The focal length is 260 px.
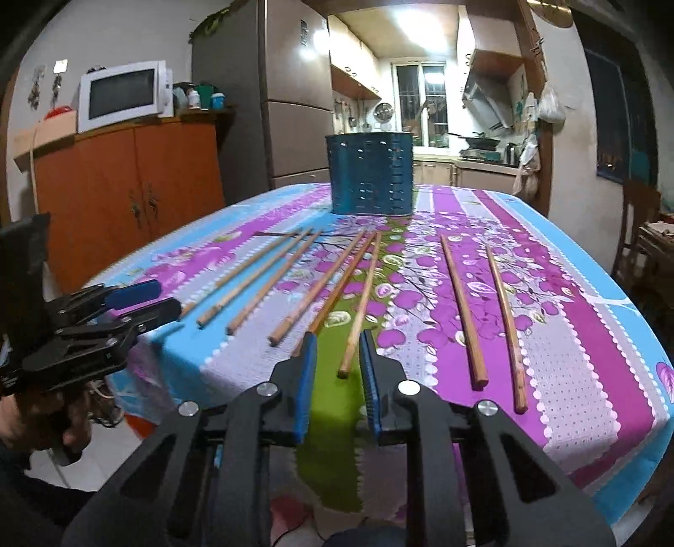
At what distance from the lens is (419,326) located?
6.53 inches

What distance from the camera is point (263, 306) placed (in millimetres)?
201

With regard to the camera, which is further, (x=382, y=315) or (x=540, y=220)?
(x=540, y=220)

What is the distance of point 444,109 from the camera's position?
9.309 ft

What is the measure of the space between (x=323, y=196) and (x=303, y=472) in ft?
1.905

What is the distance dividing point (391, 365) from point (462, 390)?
0.057 meters

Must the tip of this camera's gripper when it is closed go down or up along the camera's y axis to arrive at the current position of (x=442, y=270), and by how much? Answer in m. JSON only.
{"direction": "up", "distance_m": 0.044}

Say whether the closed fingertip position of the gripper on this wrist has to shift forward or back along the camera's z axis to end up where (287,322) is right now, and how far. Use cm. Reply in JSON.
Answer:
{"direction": "forward", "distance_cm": 4.5}

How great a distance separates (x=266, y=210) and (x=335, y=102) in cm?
272.7

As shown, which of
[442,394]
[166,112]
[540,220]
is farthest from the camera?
[166,112]

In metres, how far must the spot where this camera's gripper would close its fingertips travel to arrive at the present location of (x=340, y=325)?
0.046

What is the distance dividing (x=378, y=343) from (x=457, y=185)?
178.1 centimetres

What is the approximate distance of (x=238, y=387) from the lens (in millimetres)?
129

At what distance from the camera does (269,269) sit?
261 mm

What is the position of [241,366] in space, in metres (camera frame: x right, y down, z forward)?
(-0.059, 0.054, 0.143)

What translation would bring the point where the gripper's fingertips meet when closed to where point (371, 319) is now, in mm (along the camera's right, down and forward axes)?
(22, -8, 49)

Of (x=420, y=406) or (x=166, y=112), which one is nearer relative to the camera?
(x=420, y=406)

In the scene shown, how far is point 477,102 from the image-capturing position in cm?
192.6

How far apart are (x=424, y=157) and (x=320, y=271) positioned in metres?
3.141

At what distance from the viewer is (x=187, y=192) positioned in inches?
34.64

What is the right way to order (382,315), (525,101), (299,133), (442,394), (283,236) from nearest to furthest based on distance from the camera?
(442,394), (382,315), (283,236), (299,133), (525,101)

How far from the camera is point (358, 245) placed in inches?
12.00

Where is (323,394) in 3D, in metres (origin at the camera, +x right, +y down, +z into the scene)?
(-0.008, 0.060, 0.124)

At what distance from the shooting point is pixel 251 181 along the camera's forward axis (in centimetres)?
106.2

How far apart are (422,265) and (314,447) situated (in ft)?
0.632

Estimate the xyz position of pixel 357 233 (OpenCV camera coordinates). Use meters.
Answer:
(0.025, -0.060, 0.344)

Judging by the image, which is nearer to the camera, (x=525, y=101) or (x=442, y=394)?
(x=442, y=394)
